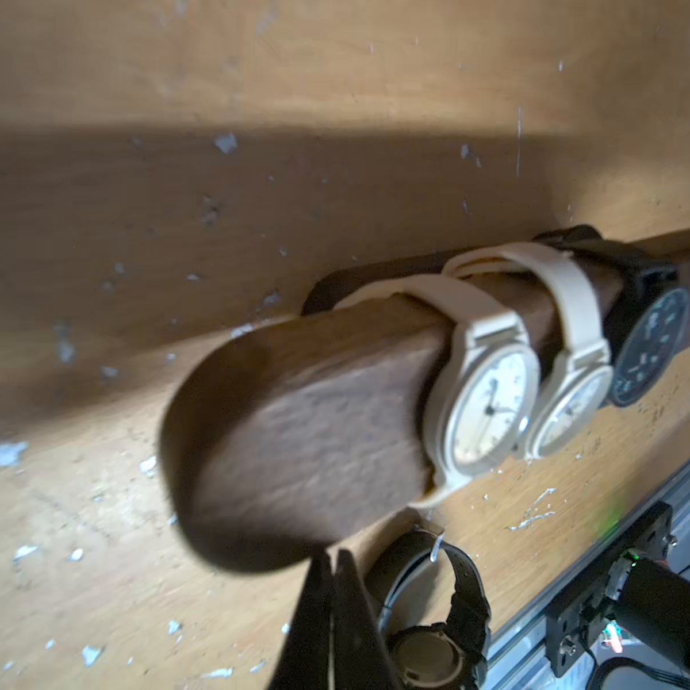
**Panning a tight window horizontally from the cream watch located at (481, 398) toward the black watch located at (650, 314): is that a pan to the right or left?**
Right.

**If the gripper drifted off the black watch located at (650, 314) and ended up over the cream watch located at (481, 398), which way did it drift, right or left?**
Left.

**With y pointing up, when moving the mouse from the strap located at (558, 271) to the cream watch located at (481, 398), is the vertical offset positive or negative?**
Negative.

